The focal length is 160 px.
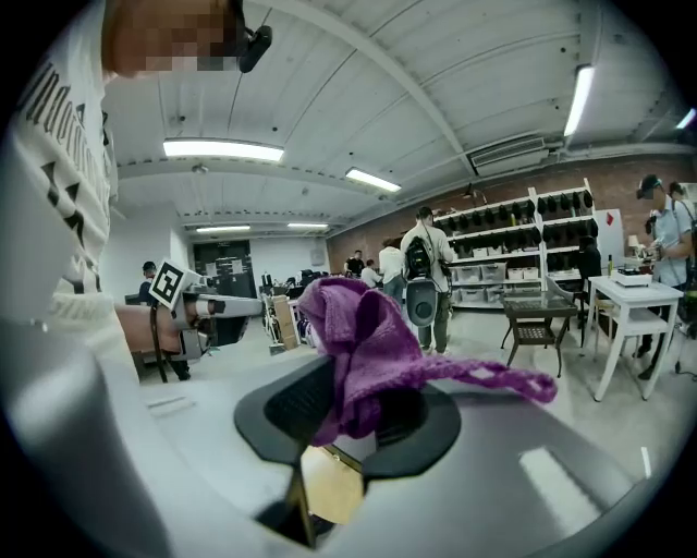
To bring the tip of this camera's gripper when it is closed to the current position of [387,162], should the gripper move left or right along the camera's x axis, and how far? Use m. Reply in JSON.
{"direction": "right", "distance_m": 0.625}

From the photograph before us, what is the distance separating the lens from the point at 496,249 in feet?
7.206

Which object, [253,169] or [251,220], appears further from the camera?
[251,220]

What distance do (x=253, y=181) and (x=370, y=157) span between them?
2.022 m

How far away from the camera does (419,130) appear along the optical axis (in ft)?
5.505

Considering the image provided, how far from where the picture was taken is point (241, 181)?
2.239m

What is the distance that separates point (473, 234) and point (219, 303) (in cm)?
329.0

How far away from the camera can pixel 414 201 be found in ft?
12.108

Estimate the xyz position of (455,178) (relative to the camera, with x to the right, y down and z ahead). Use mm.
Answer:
(2294, -2196, 2930)

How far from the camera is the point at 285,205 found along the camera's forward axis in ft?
12.011

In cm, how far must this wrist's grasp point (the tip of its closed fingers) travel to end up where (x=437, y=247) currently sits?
163.0

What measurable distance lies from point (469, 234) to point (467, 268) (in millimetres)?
597

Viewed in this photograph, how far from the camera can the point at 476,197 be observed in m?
2.438

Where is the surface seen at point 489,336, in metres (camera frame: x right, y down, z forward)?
(1.818, 0.766, 1.722)

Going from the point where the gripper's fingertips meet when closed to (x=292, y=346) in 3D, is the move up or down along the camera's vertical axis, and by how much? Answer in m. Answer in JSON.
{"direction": "down", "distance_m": 1.068}

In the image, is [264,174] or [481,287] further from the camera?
[481,287]

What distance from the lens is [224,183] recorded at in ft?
7.031

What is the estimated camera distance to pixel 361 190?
10.385 feet

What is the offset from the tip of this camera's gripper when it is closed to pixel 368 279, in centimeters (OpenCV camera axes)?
(42.2, -1.6, 380.7)

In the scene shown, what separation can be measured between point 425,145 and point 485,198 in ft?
4.789

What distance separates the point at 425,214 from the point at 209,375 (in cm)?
353.1

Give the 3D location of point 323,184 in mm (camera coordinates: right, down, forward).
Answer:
(-480, -1639, 2640)

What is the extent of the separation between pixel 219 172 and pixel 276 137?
86.1cm

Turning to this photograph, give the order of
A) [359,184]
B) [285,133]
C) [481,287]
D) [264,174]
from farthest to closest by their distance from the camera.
[359,184] → [481,287] → [264,174] → [285,133]

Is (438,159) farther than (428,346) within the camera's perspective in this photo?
Yes

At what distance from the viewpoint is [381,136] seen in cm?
181.4

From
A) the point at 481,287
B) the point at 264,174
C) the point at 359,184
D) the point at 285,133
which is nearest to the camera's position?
the point at 285,133
